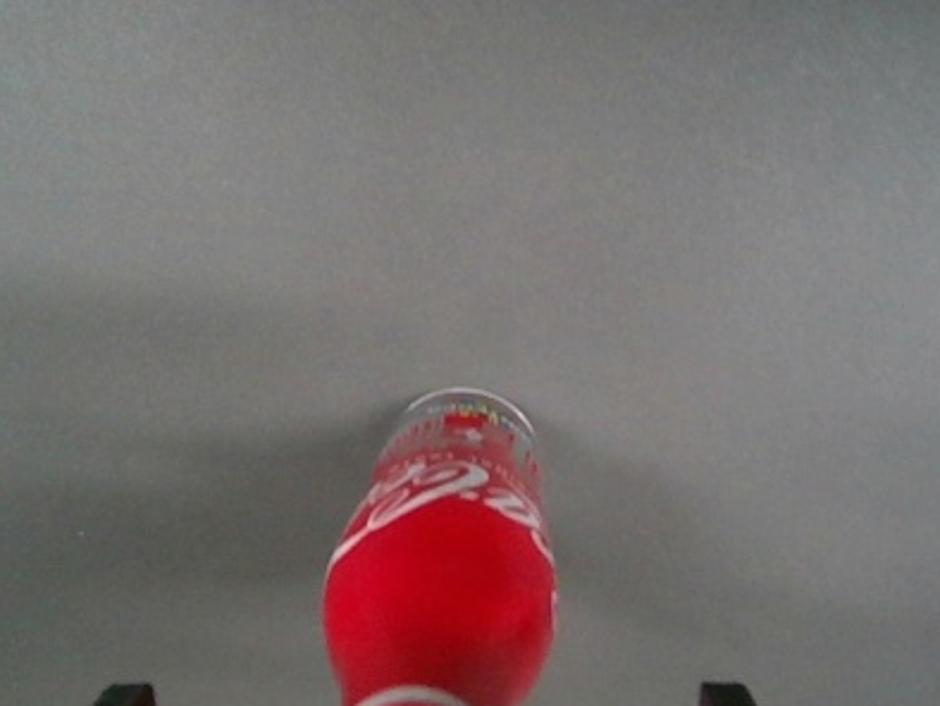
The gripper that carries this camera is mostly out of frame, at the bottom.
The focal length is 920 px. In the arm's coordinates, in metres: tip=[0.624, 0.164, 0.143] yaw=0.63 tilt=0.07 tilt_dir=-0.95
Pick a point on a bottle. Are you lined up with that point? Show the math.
Bottle: pixel (437, 611)
Going straight down, the gripper lands at: (418, 700)
Offset right in the picture ≈ 0.002 m
Offset up in the picture ≈ 0.008 m
Picture right, in the arm's axes = (cos(yaw), sin(yaw)) = (cos(0.63), sin(0.63)) = (0.808, 0.589)
Picture up, in the arm's axes = (-sin(yaw), cos(yaw)) = (-0.589, 0.808)
Move = offset right · picture right + offset up · picture up = 0.002 · (0.808, 0.589) + 0.008 · (-0.589, 0.808) = (-0.003, 0.008) m
New position = tip + move = (0.624, 0.164) + (-0.003, 0.008) = (0.621, 0.172) m
Length of the move = √((-0.003)² + 0.008²) = 0.009 m
Lined up (within 0.02 m)? 0.009 < 0.02, so yes
